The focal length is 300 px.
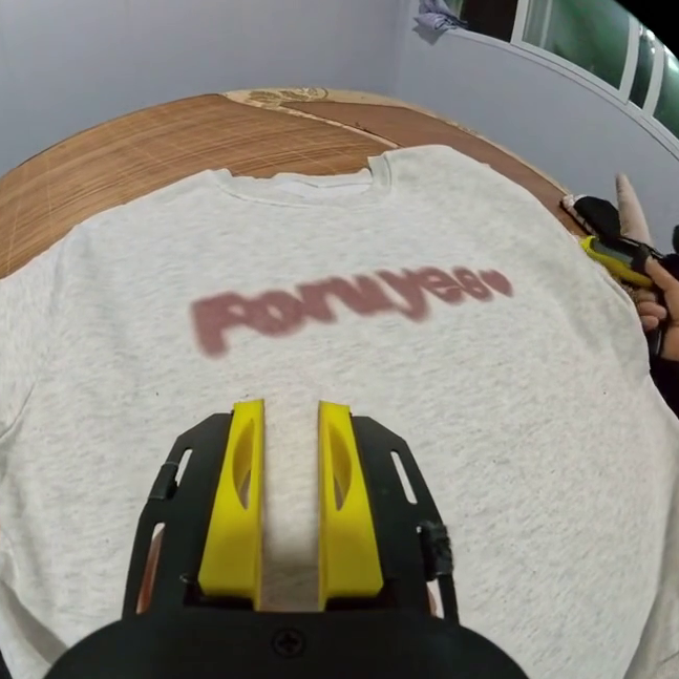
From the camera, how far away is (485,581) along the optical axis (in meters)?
0.14

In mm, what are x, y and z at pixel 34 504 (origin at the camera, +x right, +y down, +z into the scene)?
(-196, 93, 101)

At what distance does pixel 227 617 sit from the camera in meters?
0.04

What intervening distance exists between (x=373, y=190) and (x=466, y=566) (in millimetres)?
435

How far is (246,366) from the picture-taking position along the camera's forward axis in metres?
0.20

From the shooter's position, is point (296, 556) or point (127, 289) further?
point (127, 289)

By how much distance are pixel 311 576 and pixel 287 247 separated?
281 mm

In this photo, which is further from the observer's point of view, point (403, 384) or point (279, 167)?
point (279, 167)

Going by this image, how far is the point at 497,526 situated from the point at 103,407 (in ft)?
0.93

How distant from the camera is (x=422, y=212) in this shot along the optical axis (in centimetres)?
39.1

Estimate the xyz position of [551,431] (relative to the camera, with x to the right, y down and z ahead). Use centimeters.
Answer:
(18.8, 6.7, 21.7)

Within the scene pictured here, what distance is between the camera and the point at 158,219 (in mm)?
298

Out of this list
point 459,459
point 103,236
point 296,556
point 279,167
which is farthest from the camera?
point 279,167

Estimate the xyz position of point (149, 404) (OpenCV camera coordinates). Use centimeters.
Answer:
(-12.6, 3.8, 16.7)

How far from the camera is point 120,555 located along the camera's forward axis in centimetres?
10.3

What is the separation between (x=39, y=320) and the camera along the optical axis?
186 millimetres

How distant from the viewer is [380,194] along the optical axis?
1.311 ft

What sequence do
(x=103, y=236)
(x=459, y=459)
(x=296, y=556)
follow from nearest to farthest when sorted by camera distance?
(x=296, y=556) → (x=459, y=459) → (x=103, y=236)

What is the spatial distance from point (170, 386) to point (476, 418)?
0.22 m

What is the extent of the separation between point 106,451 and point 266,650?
17.2 centimetres

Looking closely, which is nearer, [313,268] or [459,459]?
[459,459]

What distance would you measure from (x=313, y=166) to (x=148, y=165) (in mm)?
300

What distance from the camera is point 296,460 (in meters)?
0.17
